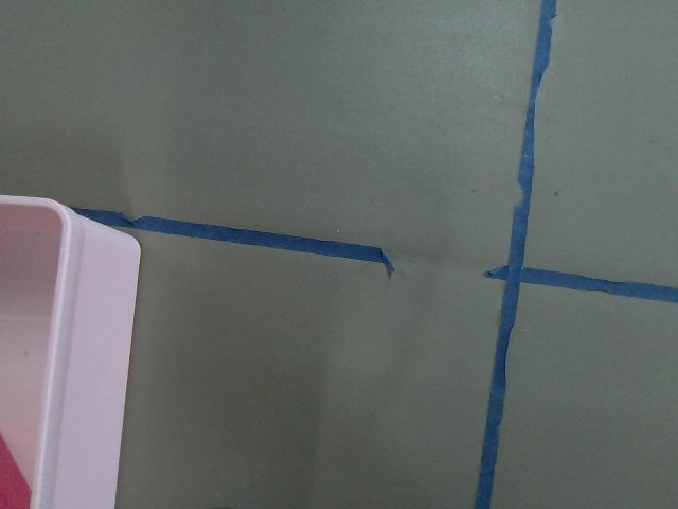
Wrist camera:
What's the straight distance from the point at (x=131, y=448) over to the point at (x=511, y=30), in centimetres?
39.1
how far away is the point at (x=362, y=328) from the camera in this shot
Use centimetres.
33.5
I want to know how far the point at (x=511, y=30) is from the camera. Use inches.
13.5
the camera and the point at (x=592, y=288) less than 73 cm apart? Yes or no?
Yes.
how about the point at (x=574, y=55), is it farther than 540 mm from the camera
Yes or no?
No.
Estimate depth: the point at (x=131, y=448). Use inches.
13.2
